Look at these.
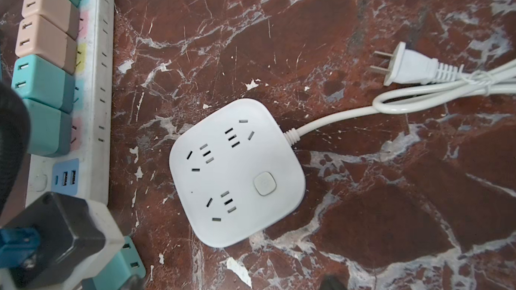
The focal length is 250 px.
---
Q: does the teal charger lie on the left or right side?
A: left
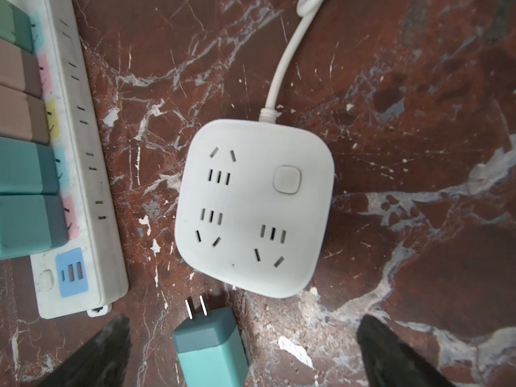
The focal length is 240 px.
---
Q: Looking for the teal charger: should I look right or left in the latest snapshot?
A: left
